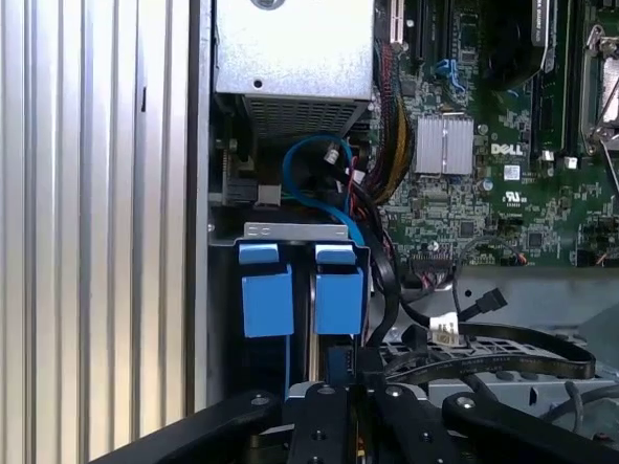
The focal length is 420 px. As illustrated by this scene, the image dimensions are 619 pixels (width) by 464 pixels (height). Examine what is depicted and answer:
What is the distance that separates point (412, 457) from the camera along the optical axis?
0.082 metres

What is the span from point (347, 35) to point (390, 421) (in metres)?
0.140

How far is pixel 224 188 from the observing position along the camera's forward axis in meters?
0.183

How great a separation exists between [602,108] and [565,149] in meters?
0.052

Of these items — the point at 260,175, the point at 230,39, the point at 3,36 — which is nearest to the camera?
the point at 230,39

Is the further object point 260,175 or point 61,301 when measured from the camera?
point 61,301

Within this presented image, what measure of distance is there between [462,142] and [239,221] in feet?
0.624

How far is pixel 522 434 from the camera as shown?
0.090 metres

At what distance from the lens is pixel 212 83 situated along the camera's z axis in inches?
6.38

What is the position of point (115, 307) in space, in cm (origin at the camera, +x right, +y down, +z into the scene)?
(-15.0, 5.9, 32.2)

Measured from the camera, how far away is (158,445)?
8.8cm

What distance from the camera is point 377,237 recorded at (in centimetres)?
24.3

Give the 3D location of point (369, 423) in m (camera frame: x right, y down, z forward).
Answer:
(0.017, 0.055, 0.117)

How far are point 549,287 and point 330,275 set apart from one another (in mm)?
254

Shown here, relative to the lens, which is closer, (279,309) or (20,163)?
(279,309)

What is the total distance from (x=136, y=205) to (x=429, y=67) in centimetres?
24.7

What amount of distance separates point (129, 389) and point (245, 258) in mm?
225

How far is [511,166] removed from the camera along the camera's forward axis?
31.8cm

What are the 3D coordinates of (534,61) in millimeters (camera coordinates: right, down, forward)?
(137, -104, 248)

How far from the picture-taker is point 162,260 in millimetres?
324

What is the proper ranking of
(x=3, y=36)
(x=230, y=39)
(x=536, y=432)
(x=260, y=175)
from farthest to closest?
(x=3, y=36)
(x=260, y=175)
(x=230, y=39)
(x=536, y=432)

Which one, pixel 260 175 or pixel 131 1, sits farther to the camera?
pixel 131 1

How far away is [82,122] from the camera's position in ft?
1.035
